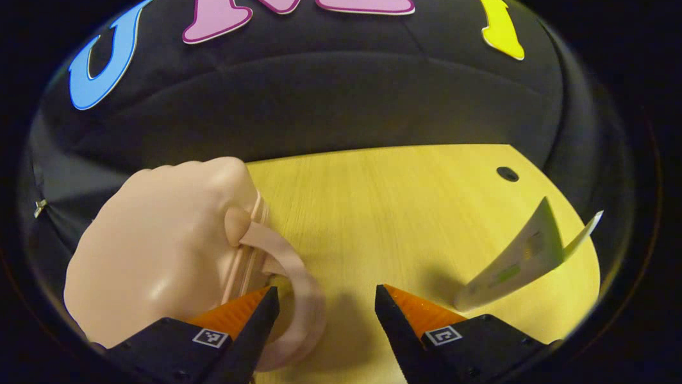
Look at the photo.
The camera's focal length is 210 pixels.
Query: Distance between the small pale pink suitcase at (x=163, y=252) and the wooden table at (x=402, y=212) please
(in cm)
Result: They're about 29.3 centimeters apart.
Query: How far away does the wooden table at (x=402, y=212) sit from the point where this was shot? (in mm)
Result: 293 millimeters from the camera.
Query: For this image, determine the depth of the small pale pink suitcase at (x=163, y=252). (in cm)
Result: Around 10.2 centimeters.
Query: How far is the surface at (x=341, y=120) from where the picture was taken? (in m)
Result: Somewhere near 0.351 meters.
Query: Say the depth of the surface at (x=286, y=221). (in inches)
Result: About 11.3 inches.
